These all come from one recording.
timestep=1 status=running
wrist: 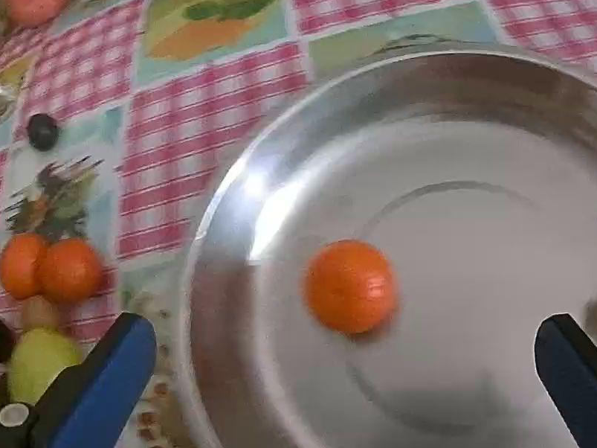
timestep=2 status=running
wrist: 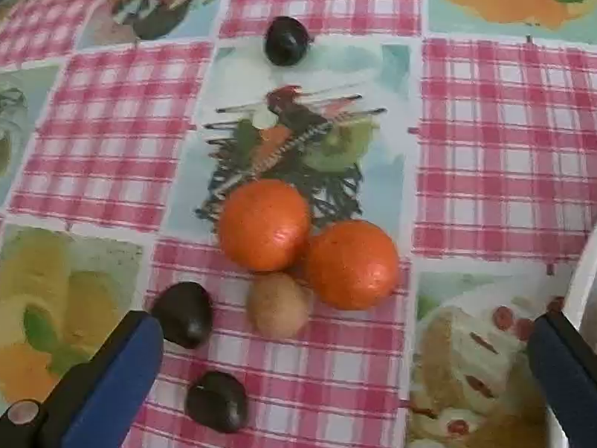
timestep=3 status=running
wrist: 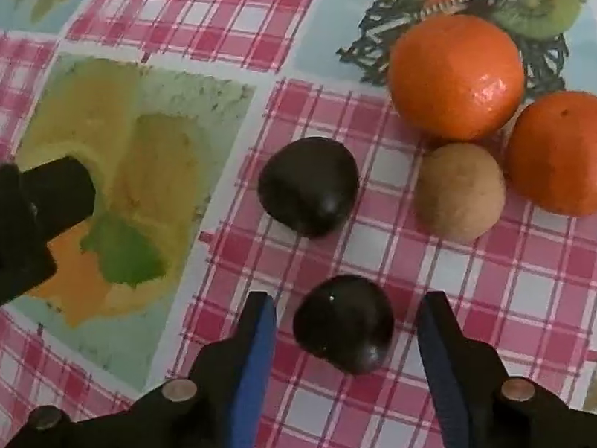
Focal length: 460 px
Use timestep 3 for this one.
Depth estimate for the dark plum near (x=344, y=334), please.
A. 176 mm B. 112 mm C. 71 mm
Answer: B. 112 mm
